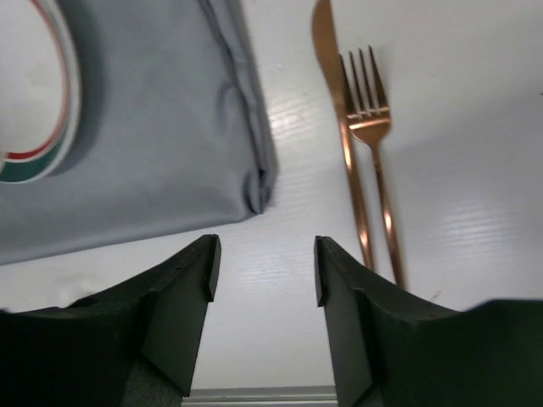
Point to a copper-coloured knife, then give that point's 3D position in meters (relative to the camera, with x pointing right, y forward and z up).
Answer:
[343,125], at (0.044, 0.231, 0.052)

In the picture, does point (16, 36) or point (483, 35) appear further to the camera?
point (16, 36)

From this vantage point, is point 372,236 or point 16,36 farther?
point 16,36

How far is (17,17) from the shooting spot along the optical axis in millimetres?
269

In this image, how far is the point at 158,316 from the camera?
8.1 cm

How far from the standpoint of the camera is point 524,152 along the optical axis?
0.21 metres

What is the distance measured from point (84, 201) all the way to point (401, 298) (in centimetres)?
31.4

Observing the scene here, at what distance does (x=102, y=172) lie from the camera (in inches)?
11.62

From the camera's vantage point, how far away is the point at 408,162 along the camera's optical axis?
0.23 meters

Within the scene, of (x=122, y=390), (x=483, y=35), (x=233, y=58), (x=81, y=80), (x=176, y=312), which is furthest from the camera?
(x=81, y=80)

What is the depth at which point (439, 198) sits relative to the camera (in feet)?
0.75

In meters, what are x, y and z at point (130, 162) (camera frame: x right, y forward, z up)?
(-0.128, 0.284, 0.033)

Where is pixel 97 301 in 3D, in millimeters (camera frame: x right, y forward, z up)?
(-43, 78, -24)

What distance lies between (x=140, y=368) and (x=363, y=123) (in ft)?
0.65

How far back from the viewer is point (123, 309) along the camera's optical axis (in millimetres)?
70

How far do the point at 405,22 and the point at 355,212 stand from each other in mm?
127

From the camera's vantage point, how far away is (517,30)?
0.622 feet

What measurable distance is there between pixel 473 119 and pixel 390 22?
0.263ft
